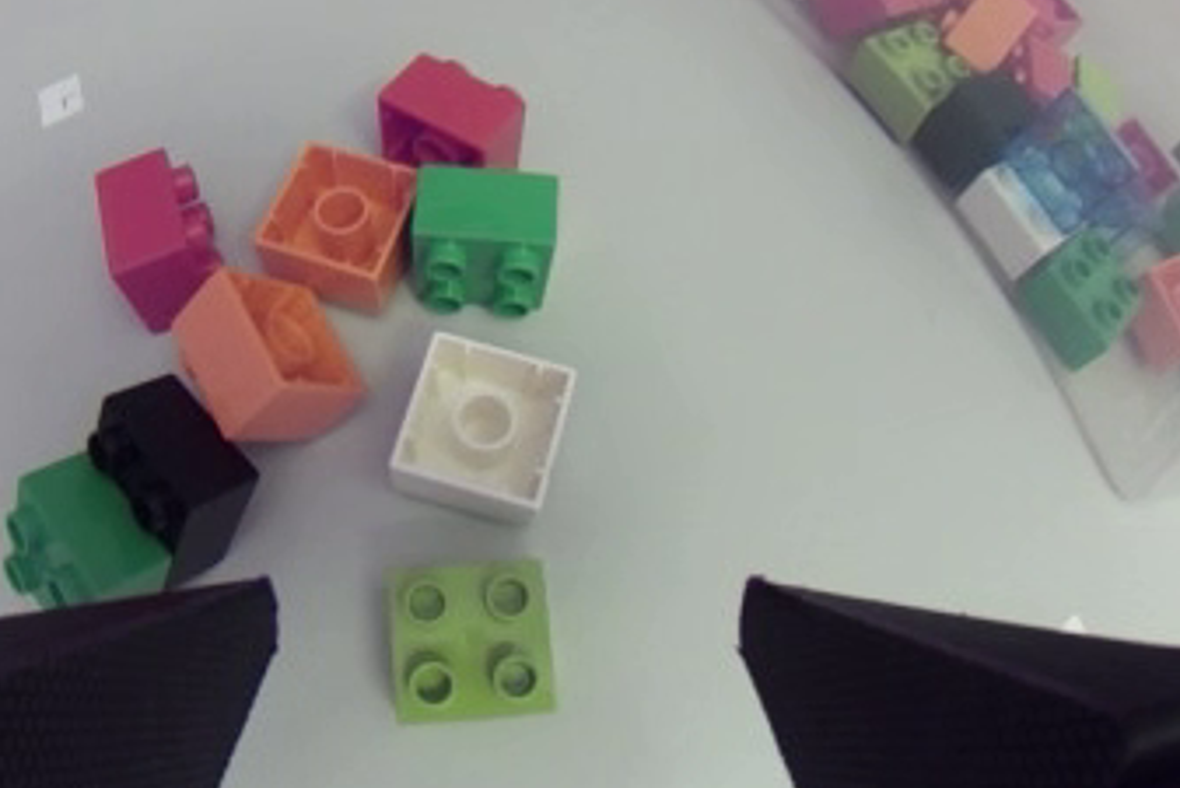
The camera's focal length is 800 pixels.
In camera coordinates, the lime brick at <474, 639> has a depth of 5.9 in.
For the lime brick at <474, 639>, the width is 1.2 in.
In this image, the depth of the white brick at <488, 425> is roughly 6.7 in.
